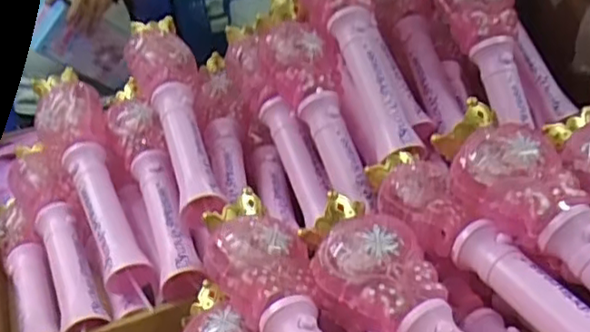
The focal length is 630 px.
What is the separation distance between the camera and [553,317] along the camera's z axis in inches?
18.35

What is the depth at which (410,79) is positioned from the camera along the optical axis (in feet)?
2.514

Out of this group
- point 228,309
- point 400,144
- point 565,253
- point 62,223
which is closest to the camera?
point 565,253

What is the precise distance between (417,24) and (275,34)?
0.206m

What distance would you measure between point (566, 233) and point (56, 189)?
55.2cm

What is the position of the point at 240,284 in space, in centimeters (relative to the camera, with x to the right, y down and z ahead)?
(-4.5, 9.9, 52.6)

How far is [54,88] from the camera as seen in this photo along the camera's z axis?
2.492 feet

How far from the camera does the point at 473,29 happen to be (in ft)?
2.420

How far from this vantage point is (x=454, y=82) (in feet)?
2.587

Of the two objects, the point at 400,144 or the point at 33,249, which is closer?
the point at 400,144

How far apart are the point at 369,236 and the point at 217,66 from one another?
38.8 centimetres

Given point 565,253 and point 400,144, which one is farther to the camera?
point 400,144

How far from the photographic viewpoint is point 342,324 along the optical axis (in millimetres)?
549

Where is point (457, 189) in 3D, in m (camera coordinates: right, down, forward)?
(0.143, 0.020, 0.556)

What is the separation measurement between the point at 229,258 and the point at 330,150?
0.199 m

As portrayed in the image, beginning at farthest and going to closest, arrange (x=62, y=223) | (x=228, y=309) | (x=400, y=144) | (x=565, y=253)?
(x=62, y=223) > (x=400, y=144) > (x=228, y=309) > (x=565, y=253)

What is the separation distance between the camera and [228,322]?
54.4 cm

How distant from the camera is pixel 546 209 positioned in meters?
0.495

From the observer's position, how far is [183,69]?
30.10 inches

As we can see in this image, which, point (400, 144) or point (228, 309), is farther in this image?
point (400, 144)

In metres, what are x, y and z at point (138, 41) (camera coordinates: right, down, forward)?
(-0.188, -0.150, 0.756)

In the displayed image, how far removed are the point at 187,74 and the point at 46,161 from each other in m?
0.197

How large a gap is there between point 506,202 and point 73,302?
1.371 feet
